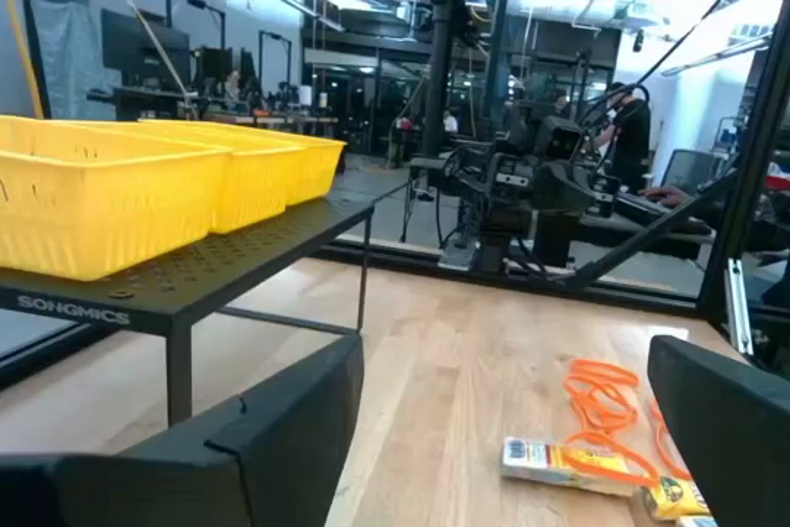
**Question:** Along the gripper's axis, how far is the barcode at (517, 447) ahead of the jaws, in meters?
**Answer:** The barcode at (517, 447) is 0.196 m ahead.

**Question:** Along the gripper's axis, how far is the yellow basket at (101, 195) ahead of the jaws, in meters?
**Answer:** The yellow basket at (101, 195) is 0.101 m ahead.

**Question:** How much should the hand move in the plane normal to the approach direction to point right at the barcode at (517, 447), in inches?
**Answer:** Shift 1.1 in right and 7.7 in down.

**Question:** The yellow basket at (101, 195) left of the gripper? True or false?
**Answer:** True.

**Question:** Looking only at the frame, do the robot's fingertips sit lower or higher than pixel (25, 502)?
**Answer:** In the frame, the robot's fingertips appear higher than pixel (25, 502).

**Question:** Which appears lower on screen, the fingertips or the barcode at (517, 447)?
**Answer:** The barcode at (517, 447) is lower in the camera image.

